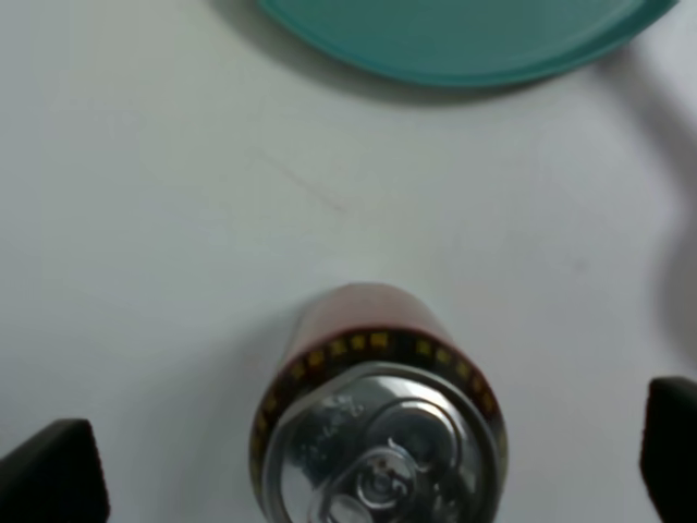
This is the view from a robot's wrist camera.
[INFO] pixel (691, 369) distance from pixel (548, 40) (mm): 140
[INFO] measured depth of pixel (548, 40) (mm): 251
[INFO] pixel (163, 183) → pixel (461, 144) length (mm): 123
[INFO] pixel (691, 369) distance from viewpoint (mm): 265
[INFO] direct distance pixel (449, 317)–pixel (465, 268) (mm): 21
[INFO] pixel (163, 183) observed depth (mm): 276
